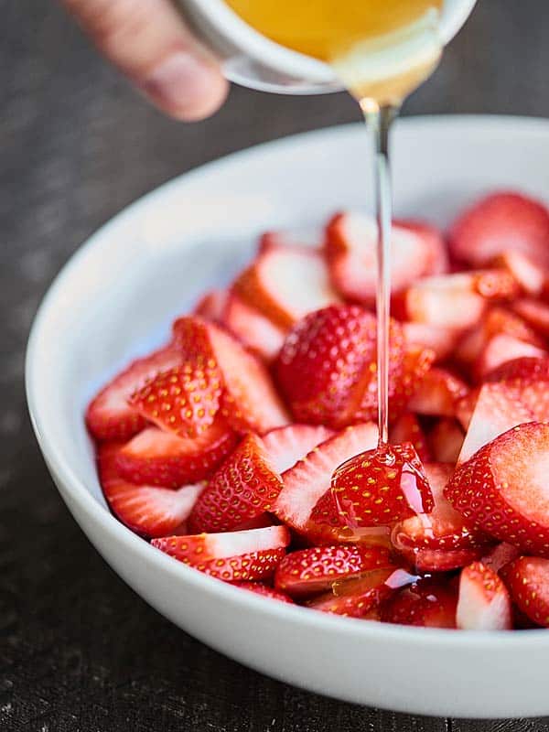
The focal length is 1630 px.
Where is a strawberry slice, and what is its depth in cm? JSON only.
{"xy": [230, 552], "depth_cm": 37.7}
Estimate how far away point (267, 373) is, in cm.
44.2
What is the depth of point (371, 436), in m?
0.406
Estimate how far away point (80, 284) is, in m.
0.454
